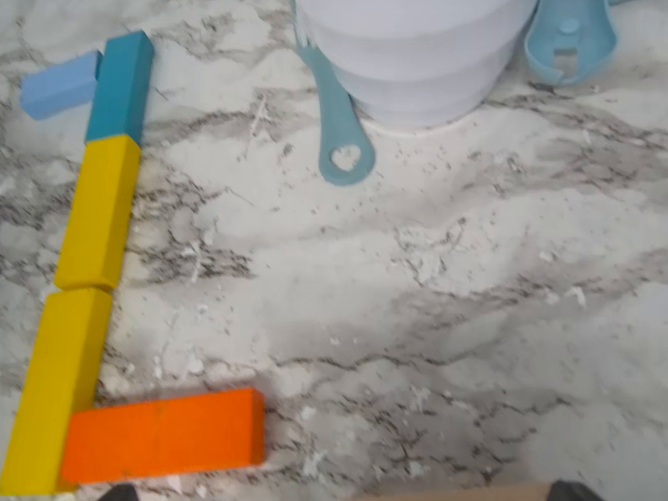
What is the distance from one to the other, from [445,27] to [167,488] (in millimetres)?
213

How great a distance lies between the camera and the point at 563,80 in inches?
7.58

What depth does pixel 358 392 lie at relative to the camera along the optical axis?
185mm

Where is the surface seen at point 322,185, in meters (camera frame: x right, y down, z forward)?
(-0.006, -0.032, 0.236)

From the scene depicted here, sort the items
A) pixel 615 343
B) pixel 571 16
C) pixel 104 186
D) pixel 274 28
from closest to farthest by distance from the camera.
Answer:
pixel 615 343, pixel 571 16, pixel 104 186, pixel 274 28

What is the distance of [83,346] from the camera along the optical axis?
209mm

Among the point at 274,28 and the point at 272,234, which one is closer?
the point at 272,234

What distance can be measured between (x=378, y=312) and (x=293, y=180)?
0.088 meters

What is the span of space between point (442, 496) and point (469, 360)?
0.052 metres

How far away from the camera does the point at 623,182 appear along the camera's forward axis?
0.653ft

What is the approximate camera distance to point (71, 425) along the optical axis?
19.2 centimetres

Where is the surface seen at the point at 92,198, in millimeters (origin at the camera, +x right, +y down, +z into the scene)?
(-139, -27, 248)

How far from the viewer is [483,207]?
0.209 meters

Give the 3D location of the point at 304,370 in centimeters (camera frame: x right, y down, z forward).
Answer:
(-1.4, 5.2, 19.4)

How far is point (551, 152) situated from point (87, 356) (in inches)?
9.76

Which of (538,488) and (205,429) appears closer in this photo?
(538,488)

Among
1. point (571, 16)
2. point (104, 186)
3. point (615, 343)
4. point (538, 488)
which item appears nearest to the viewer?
point (538, 488)

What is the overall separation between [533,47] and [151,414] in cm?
23.3

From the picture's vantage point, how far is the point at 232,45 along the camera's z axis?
302mm

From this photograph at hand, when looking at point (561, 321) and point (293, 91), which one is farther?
point (293, 91)

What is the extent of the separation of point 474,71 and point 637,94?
0.293 ft

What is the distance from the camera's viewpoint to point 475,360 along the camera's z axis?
18.0 cm

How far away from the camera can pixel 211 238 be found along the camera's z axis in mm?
237
